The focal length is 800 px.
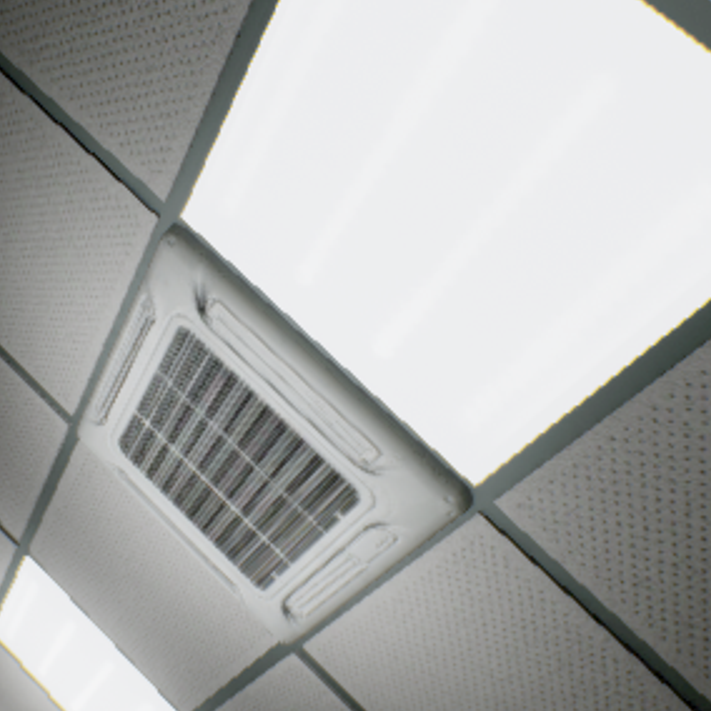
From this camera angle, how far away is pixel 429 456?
1907 millimetres

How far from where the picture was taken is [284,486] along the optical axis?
2.12 meters

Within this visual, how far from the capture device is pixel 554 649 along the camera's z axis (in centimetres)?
199

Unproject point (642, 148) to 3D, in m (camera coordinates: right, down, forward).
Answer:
(0.45, -0.33, 1.39)

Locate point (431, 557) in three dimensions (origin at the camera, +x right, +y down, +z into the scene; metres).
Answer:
(0.18, 0.51, 2.05)

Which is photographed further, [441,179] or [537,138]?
[441,179]

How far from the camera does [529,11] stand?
137 cm

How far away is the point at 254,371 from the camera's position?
198cm

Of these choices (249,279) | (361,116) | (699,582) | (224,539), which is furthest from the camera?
(224,539)

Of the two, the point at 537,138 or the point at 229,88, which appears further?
the point at 229,88

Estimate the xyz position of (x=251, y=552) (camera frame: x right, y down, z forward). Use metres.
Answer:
(-0.32, 0.58, 2.33)

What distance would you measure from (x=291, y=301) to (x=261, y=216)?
0.21 metres

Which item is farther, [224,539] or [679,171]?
[224,539]

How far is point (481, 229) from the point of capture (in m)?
1.58

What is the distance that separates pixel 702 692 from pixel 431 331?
3.18 ft

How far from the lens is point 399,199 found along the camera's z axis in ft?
5.36

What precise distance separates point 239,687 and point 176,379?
136 centimetres

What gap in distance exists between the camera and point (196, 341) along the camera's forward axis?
2.04 m

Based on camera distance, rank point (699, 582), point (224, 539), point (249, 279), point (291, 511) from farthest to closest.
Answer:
1. point (224, 539)
2. point (291, 511)
3. point (249, 279)
4. point (699, 582)

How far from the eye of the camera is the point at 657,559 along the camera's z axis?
5.69ft

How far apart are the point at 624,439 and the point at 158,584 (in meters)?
1.82

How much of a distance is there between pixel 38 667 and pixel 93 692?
42cm

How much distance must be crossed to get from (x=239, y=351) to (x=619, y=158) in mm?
971
